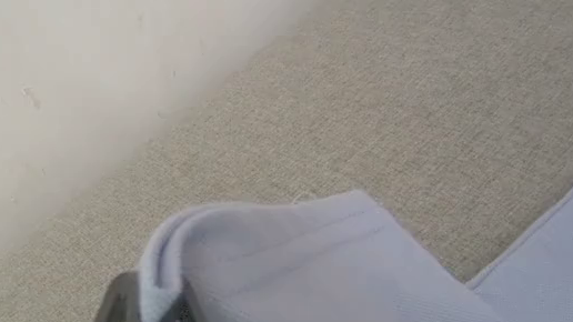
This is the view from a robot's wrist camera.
Query: From where the camera is, is point <22, 311> the more distant one compared to point <525, 56>?
Options: Yes | No
Result: No
Query: Camera distance of point <207, 72>?
Options: 47.9 centimetres | 192.5 centimetres | 96.1 centimetres
Result: 47.9 centimetres
Query: Need depth of point <431, 252> from the camera.
Options: 24.4 centimetres | 11.6 centimetres | 16.8 centimetres | 35.4 centimetres
Result: 24.4 centimetres
Query: At what distance from the camera does point <6, 111> appear?
Options: 20.5 centimetres | 36.0 centimetres
Result: 36.0 centimetres
Query: What's the camera's distance to point <331, 150>?
Options: 29.2 centimetres | 56.9 centimetres
Result: 29.2 centimetres
Query: Length of the straight line joining point <331, 150> and point <207, 72>?
Options: 22.1 centimetres | 12.3 centimetres
Result: 22.1 centimetres
Query: Depth estimate for point <384, 91>, please.
Options: 6.8 centimetres | 67.8 centimetres | 14.7 centimetres | 31.6 centimetres
Result: 31.6 centimetres
